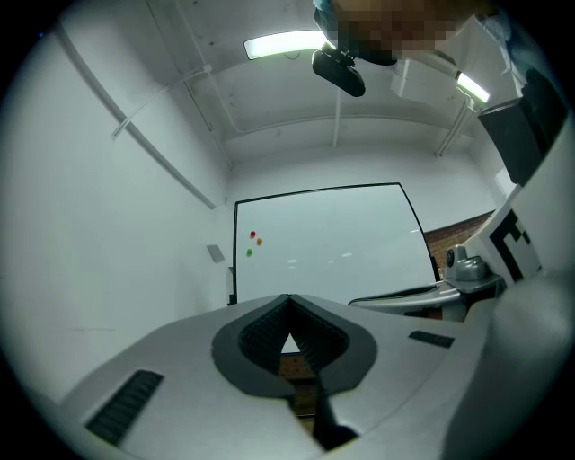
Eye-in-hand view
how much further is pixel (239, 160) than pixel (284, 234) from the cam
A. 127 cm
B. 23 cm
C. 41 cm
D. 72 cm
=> A
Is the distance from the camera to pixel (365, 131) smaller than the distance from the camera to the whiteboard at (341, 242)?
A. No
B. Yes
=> A
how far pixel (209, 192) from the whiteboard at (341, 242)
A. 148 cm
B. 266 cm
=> A
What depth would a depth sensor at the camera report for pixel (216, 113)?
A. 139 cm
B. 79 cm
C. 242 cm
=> A
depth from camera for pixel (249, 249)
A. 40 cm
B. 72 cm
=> B
